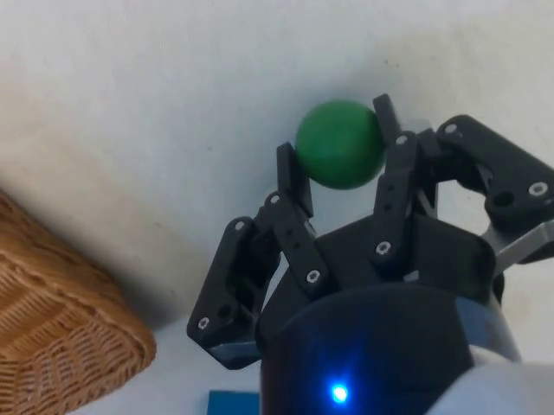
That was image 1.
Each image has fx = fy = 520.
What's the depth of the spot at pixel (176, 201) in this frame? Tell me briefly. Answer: About 343 millimeters.
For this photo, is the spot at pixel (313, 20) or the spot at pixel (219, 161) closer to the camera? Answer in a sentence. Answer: The spot at pixel (313, 20) is in front.
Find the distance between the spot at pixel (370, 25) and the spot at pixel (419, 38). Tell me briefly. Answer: About 27 millimeters, straight-line.
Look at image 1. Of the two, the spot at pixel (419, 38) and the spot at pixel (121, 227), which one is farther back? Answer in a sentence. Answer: The spot at pixel (121, 227) is farther.
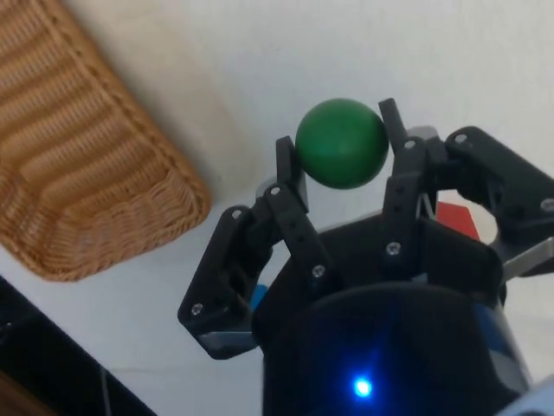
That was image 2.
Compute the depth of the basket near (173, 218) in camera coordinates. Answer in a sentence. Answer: It's about 461 millimeters away.
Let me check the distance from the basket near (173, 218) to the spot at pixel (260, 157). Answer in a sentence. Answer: It's about 95 millimeters.
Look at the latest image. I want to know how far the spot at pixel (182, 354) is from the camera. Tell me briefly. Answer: About 685 millimeters.
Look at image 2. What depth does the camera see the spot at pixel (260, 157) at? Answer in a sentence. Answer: The spot at pixel (260, 157) sits about 481 millimeters away.
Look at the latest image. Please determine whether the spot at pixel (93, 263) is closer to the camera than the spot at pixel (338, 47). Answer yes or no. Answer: No
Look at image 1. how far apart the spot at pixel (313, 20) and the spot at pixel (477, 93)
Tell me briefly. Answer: Around 101 millimeters.
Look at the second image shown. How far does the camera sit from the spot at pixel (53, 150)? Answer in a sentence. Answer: It's about 459 millimeters away.
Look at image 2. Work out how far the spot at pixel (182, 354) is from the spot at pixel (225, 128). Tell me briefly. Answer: Estimated: 348 millimeters.
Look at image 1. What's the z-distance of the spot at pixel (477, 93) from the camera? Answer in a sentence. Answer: The spot at pixel (477, 93) sits about 294 millimeters away.
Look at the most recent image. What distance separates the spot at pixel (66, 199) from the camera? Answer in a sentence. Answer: The camera is 495 millimeters from the spot at pixel (66, 199).
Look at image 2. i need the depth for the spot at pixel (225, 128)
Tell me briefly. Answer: Maybe 462 millimeters.
